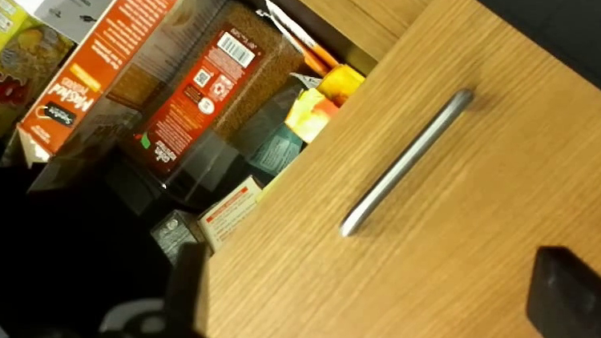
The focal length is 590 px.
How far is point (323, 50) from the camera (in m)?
0.430
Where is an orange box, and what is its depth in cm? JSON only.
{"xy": [120, 66], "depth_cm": 48.5}
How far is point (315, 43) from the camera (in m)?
0.431
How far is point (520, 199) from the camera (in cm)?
31.6
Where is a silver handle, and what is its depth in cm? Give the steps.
Position in the image: (458, 102)
Opposite edges: (341, 233), (469, 90)
Span in pixels = sqrt((469 - 341)^2 + (233 - 90)^2) = 192 px
Physical span ≈ 9.8 cm
Distance from the camera = focal length * physical span / span in pixels = 590 * 9.8 / 192 = 30.1 cm
